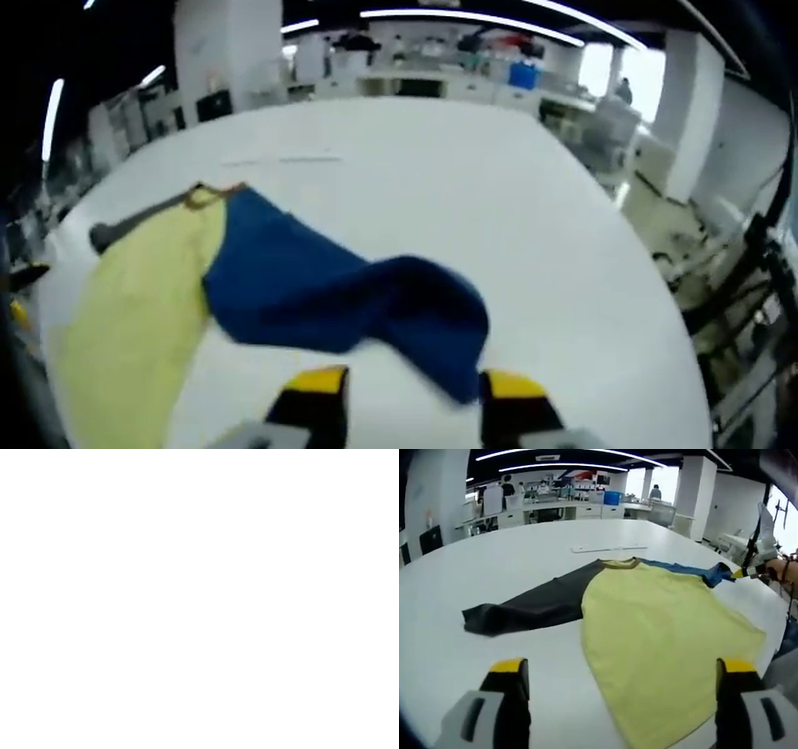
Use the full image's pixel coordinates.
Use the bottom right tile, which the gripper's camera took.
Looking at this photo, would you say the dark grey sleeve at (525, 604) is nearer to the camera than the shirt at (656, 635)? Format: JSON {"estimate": false}
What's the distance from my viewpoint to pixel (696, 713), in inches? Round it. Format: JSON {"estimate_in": 5}
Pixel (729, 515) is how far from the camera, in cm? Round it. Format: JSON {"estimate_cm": 303}
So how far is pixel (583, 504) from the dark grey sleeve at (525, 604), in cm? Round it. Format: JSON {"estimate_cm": 231}
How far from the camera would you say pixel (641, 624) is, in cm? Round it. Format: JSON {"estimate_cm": 27}
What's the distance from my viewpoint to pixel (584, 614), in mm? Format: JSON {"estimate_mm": 282}
